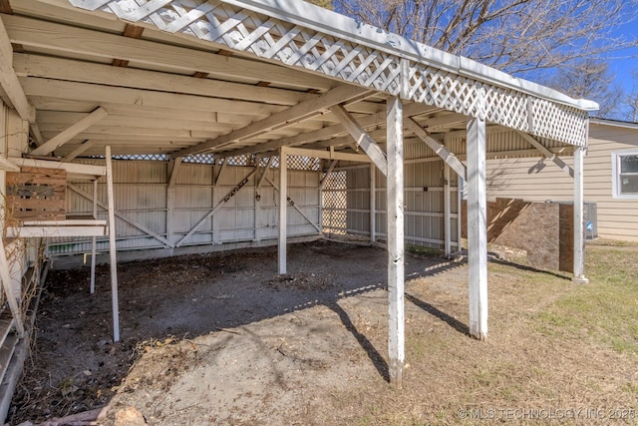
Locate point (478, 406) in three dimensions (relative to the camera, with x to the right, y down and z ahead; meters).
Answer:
(1.01, 1.22, 2.05)

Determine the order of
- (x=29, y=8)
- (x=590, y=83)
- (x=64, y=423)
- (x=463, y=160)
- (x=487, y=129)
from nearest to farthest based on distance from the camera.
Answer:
(x=29, y=8) → (x=64, y=423) → (x=487, y=129) → (x=463, y=160) → (x=590, y=83)

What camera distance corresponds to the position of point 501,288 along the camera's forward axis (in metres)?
4.55

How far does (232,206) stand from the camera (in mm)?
8156

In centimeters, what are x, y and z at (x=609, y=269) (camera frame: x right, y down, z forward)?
(478, 94, 535)

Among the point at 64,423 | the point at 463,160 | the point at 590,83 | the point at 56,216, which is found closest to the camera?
the point at 64,423

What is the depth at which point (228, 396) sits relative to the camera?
219 cm

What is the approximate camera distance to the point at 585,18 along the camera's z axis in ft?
21.6

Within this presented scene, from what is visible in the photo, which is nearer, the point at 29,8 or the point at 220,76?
the point at 29,8

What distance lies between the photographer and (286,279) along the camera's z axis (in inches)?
206

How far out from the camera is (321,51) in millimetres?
2023

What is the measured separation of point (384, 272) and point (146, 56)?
4.70 m

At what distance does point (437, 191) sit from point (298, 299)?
175 inches

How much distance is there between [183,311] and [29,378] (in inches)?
61.9

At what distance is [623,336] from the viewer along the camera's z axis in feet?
9.84

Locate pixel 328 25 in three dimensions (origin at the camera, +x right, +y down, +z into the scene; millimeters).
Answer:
(56, -1108, 1922)

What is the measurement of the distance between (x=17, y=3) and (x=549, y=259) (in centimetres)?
700

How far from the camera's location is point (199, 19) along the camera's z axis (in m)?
1.53

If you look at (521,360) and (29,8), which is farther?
(521,360)

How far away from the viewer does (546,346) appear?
9.32 feet

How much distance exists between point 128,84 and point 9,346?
2059 millimetres

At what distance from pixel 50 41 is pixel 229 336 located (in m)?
2.60

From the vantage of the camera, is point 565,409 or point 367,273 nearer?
point 565,409
